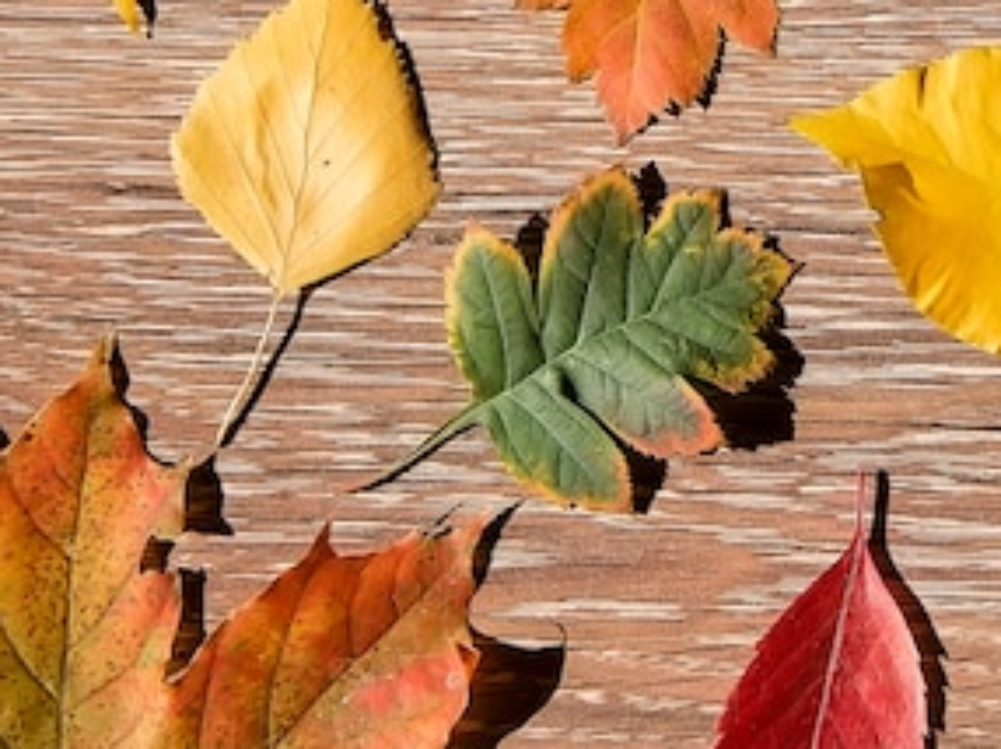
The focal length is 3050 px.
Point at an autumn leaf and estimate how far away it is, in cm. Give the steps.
Position in the image: (607, 337)
Endpoints: (383, 477), (761, 239)
Size in the image = sqrt((761 - 383)^2 + (477 - 239)^2) = 447 px
True size: about 7.8 cm
Depth = focal length * true size / size in the image = 3050 * 7.8 / 447 = 53.2 cm
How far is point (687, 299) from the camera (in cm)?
52.9
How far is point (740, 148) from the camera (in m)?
0.536
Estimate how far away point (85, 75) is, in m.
0.541
